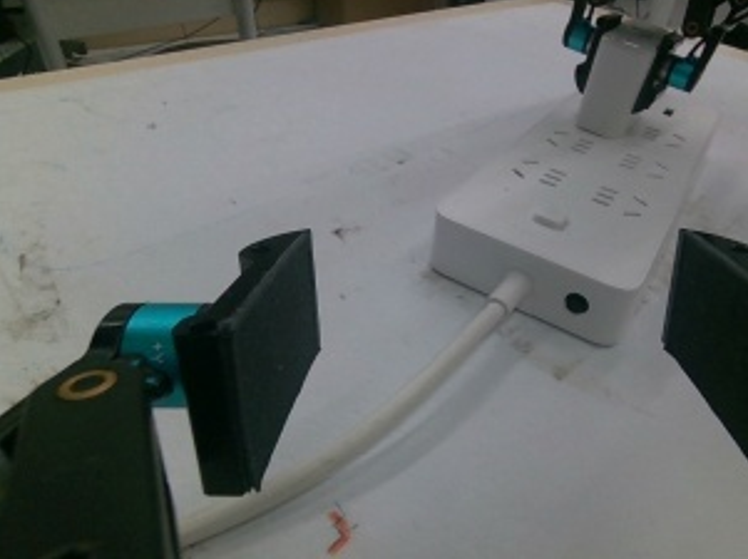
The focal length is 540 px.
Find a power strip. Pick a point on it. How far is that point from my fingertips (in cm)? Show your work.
Where the fingertips would meet: at (491, 296), depth ≈ 11.4 cm
Power strip: at (562, 214), depth ≈ 22.1 cm
Ahead = object depth - fingertip depth = 22.1 - 11.4 = 10.7 cm
Right of the fingertips ≈ 3.9 cm
Down from the fingertips ≈ -2.6 cm
Total distance = √(ahead² + right² + down²) = √(10.7² + 3.9² + (-2.6)²) = 11.7 cm
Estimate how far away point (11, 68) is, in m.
1.74
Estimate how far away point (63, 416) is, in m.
0.06
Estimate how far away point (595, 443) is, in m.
0.17
